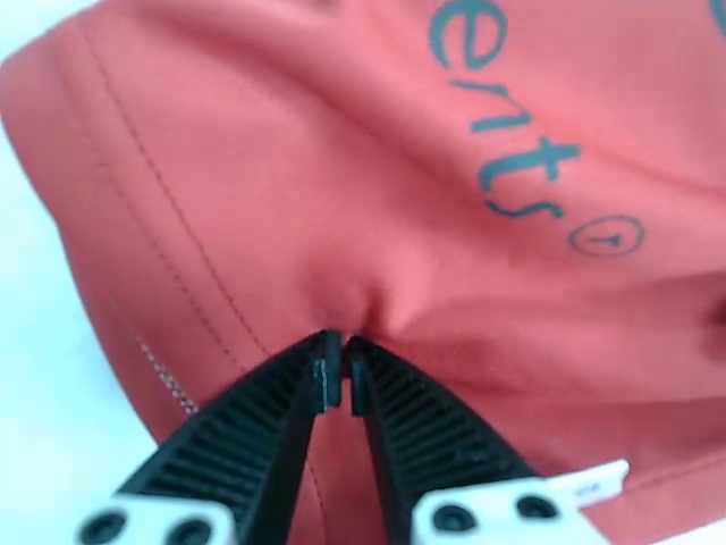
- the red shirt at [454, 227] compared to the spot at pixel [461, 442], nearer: The spot at pixel [461, 442].
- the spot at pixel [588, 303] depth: 14 cm.
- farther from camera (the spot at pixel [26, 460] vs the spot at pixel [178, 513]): The spot at pixel [26, 460].
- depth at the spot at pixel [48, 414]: 14 cm.
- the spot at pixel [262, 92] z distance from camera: 11 cm.
